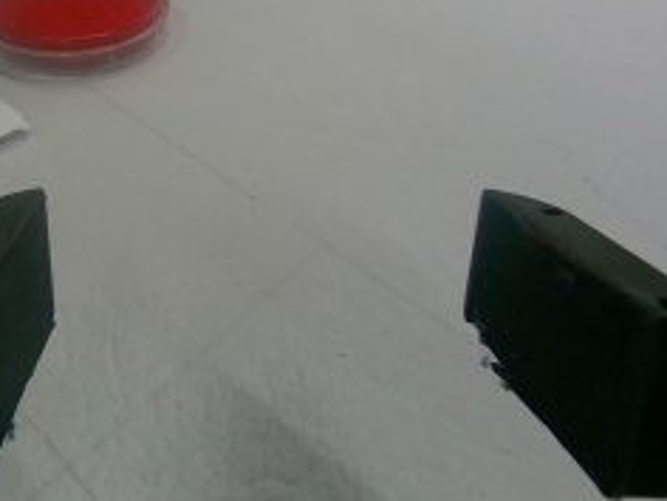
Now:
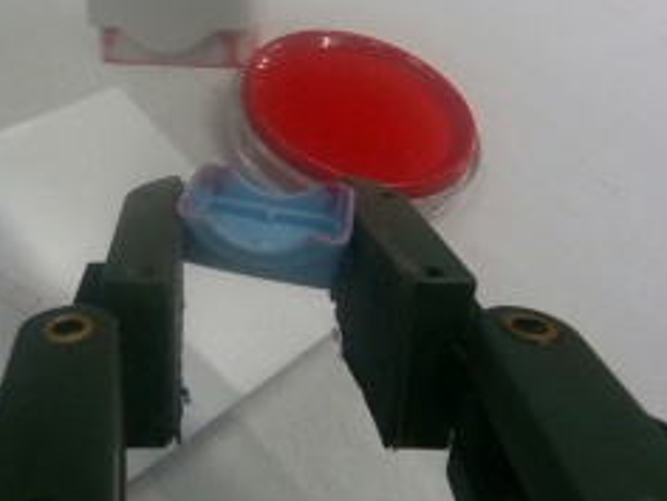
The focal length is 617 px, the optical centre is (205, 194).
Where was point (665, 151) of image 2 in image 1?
[348, 6]
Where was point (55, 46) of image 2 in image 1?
out of view
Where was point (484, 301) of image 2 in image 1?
[150, 107]
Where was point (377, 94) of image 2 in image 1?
out of view
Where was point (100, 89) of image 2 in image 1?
out of view
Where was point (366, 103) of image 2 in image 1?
out of view
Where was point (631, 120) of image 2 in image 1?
out of view
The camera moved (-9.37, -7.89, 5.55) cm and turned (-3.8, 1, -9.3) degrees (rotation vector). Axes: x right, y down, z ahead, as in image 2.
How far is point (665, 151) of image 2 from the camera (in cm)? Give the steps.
Match in image 1: (348, 6)
Lens distortion: small
Without the rotation = (348, 6) rotated by (3.8, -1, 9.3) degrees = (372, -13)
Disparity in x = 372 − 665 = -293 px
Pixels from centre = 372 − 205 = 167 px
Depth = (focal length × move right − pixels from centre × move ahead) ÷ disparity = (617 × (-9.37) − 167 × 5.55) ÷ (-293) = (-5781.29 − 926.85) ÷ (-293) = -6708.14 ÷ (-293) = 22.9 cm
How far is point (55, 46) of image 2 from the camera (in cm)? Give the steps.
Match in image 1: out of view, so can't triangulate
Depth ≈ 21.4 cm
